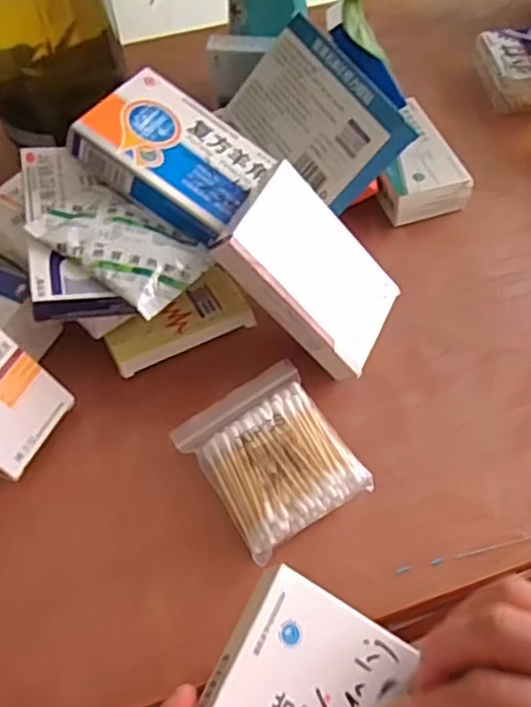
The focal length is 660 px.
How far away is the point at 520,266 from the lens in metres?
0.485

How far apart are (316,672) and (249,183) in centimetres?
30.2

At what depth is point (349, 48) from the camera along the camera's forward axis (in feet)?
1.562

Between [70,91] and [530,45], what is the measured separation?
403 mm

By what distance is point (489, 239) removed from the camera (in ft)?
1.664

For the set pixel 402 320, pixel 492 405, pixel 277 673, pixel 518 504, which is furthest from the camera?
pixel 402 320

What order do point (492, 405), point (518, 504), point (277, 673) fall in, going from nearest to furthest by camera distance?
point (277, 673) < point (518, 504) < point (492, 405)

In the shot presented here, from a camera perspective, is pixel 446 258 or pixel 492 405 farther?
pixel 446 258

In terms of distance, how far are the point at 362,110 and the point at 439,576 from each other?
0.304m

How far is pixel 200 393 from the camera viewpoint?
1.426ft

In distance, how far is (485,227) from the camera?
1.694ft

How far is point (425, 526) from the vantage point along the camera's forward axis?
367 mm

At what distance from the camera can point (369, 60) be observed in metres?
0.478

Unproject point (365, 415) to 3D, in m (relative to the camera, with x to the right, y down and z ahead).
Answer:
(0.064, 0.040, 0.421)

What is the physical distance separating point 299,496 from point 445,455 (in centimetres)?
9.4

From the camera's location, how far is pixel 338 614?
0.844ft

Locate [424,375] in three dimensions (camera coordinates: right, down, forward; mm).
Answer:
(105, 14, 431)

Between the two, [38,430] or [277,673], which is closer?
[277,673]

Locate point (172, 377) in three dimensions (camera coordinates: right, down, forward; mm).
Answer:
(-61, 16, 439)

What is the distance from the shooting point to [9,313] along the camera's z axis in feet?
1.360

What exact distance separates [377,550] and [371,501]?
28mm

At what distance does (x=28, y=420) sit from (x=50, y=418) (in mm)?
15
